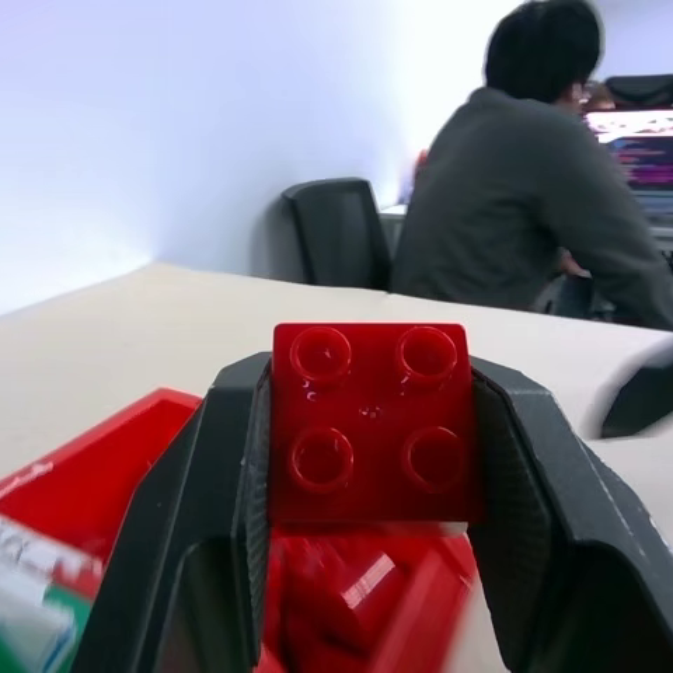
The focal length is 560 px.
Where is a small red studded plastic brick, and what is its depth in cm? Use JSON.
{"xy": [369, 421], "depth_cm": 8.6}
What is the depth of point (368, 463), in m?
0.084
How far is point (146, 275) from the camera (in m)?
0.897
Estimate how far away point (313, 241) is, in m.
1.123
